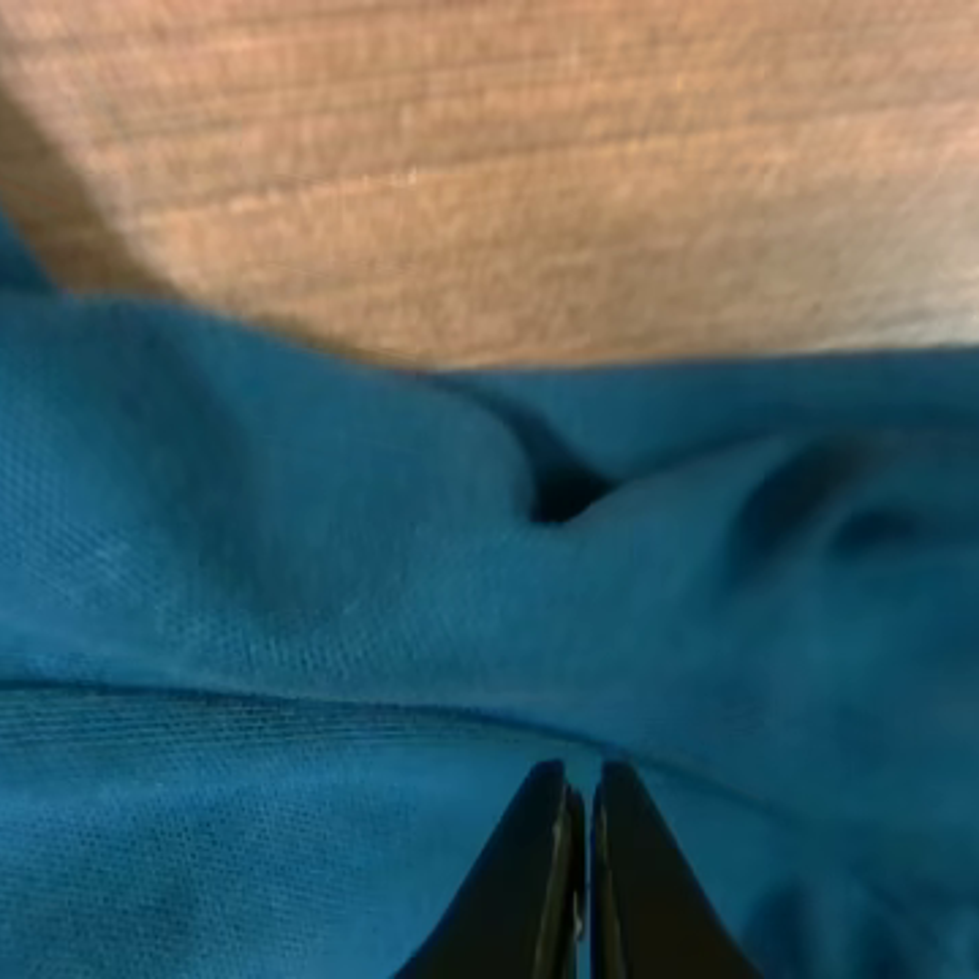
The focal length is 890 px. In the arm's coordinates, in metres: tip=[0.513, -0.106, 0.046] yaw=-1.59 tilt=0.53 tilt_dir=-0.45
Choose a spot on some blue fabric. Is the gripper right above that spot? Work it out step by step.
Blue fabric: at (189, 588)
Where the gripper would land: (513, 703)
Error right in the image ≈ -0.047 m
Error up in the image ≈ 0.020 m
Image right, in the arm's axes = (cos(yaw), sin(yaw)) = (cos(-1.59), sin(-1.59)) = (-0.019, -1.000)
Image up, in the arm's axes = (-sin(yaw), cos(yaw)) = (1.000, -0.019)
Move = error right × image right + error up × image up = -0.047 × (-0.019, -1.000) + 0.020 × (1.000, -0.019) = (0.021, 0.047) m
Target = tip + move = (0.513, -0.106) + (0.021, 0.047) = (0.534, -0.059) m
Length of the move = √(0.021² + 0.047²) = 0.051 m
Lined up (within 0.02 m)? 0.051 ≥ 0.02, so no
